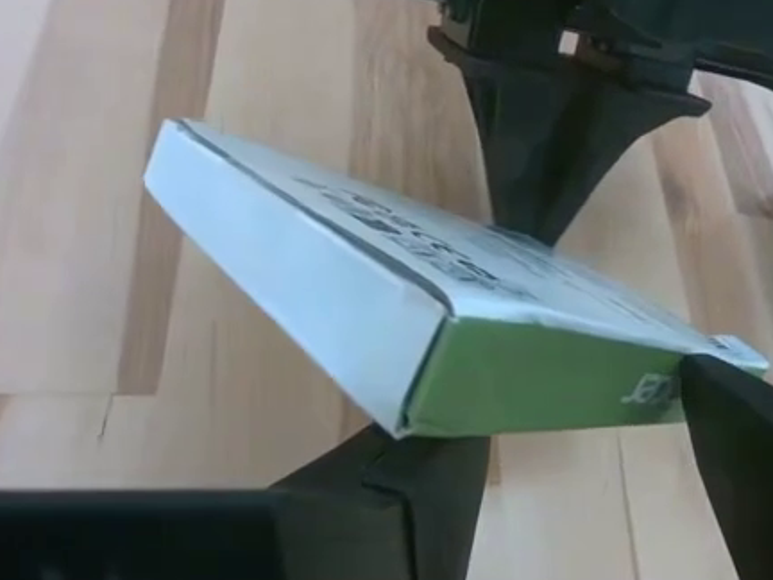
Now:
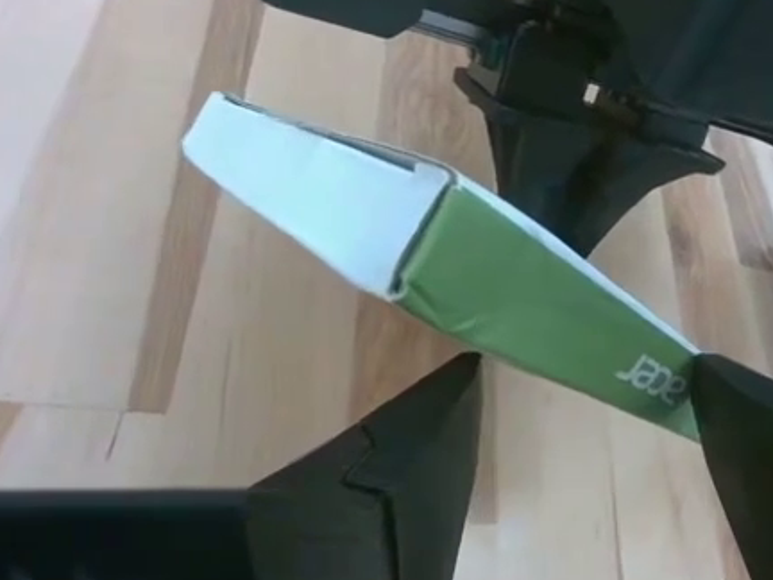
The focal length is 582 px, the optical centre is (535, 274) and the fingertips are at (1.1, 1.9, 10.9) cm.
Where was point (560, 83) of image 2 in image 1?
[533, 31]
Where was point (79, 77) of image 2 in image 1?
[38, 63]
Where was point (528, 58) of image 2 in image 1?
[497, 5]
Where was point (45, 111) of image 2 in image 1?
[5, 101]
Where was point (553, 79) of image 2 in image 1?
[525, 27]
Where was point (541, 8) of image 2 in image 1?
out of view
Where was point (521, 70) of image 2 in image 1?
[491, 19]
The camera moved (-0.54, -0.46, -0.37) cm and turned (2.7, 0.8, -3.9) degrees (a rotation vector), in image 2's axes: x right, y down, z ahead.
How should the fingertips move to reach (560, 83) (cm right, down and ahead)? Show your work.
Same point in image 1: (533, 31)
Lens distortion: small
Corrected for the turn = (533, 31) rotated by (-2.7, -0.8, 3.9) degrees = (540, 63)
Parallax in x = 540 - 560 = -20 px
Pixels from centre = 540 - 535 = 5 px
Depth = (focal length * move right - pixels from centre * move ahead) / parallax = (582 * (-0.54) - 5 * (-0.37)) / (-20) = (-314.28 - (-1.85)) / (-20) = -312.43 / (-20) = 15.6 cm
Right of the camera = (x - centre x) * depth / focal length = (560 - 535) * 15.6 / 582 = 0.7 cm
Down from the camera = (y - centre y) * depth / focal length = (83 - 274) * 15.6 / 582 = -5.1 cm
From the fingertips = (right, down, depth) - fingertips = (0.7, -5.1, 15.6) - (1.1, 1.9, 10.9) = (-0.4, -7.0, 4.7) cm
Between the fingers? no
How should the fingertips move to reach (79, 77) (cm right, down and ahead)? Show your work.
Same point in image 1: (38, 63)
Lens distortion: small
Corrected for the turn = (38, 63) rotated by (-2.7, -0.8, 3.9) degrees = (47, 58)
Parallax in x = 47 - 79 = -32 px
Pixels from centre = 47 - 535 = -488 px
Depth = (focal length * move right - pixels from centre * move ahead) / parallax = (582 * (-0.54) - (-488) * (-0.37)) / (-32) = (-314.28 - 180.56) / (-32) = -494.84 / (-32) = 15.5 cm
Right of the camera: about -12.3 cm
Down from the camera: about -5.3 cm
From the fingertips = (right, down, depth) - fingertips = (-12.3, -5.3, 15.5) - (1.1, 1.9, 10.9) = (-13.4, -7.2, 4.6) cm
Between the fingers? no
